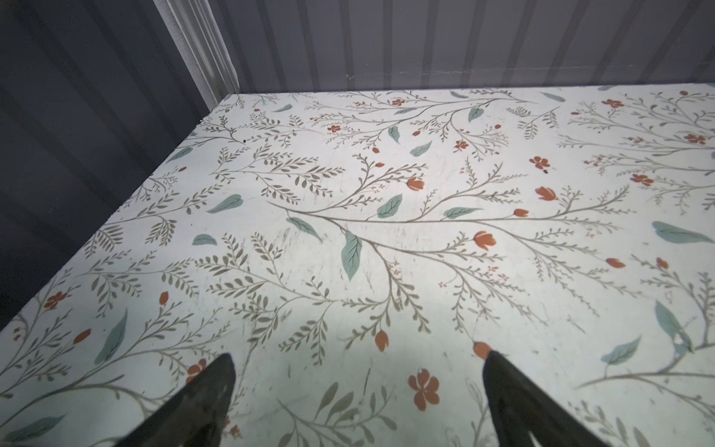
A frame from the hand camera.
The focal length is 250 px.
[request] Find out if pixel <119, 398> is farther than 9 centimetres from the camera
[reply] Yes
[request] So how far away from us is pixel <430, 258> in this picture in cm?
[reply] 18.0 centimetres
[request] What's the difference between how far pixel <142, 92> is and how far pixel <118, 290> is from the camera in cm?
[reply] 10.9 centimetres
